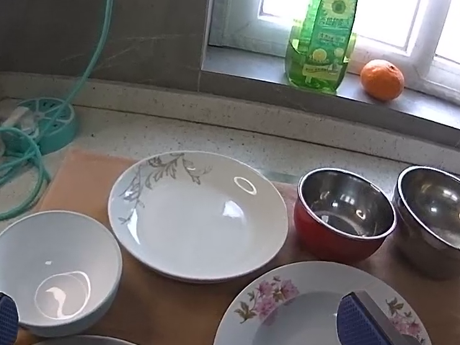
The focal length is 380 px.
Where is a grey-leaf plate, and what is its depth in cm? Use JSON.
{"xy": [196, 224], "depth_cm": 39.6}
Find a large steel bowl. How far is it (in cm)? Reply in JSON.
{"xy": [447, 221], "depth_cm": 37.7}
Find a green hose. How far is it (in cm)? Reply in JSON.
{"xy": [0, 168], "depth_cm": 44.7}
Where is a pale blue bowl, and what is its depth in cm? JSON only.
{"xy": [53, 270], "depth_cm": 30.5}
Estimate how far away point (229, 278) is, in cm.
31.4
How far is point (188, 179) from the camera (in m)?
0.443
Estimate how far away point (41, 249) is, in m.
0.307
